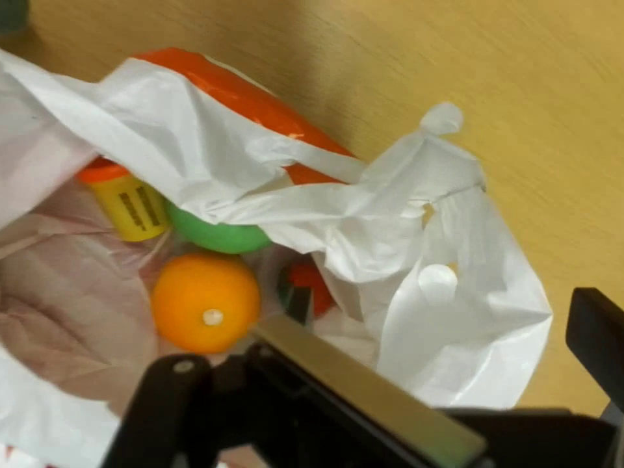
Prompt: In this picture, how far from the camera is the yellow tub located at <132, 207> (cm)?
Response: 30.7 cm

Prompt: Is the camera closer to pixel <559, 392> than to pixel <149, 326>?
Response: no

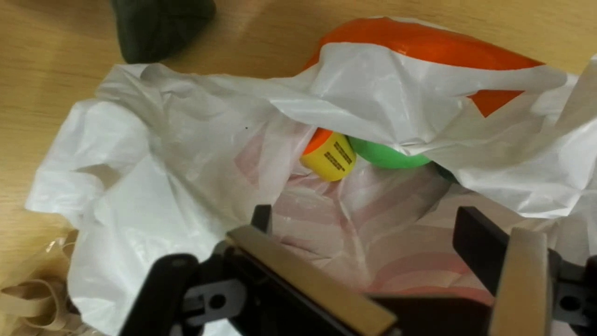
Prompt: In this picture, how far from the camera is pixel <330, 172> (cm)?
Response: 26.4 cm

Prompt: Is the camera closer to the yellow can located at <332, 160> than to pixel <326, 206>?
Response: yes

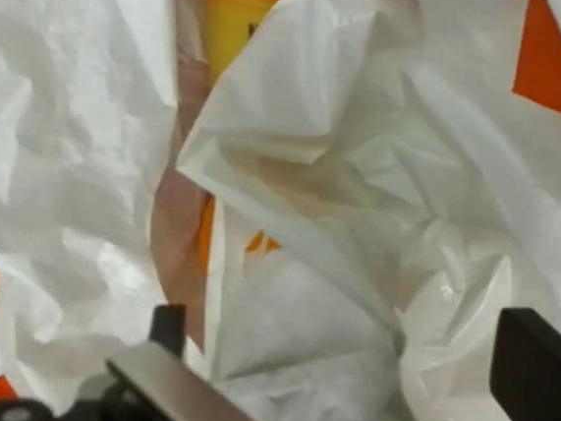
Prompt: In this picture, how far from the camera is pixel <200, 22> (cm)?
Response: 25.6 cm

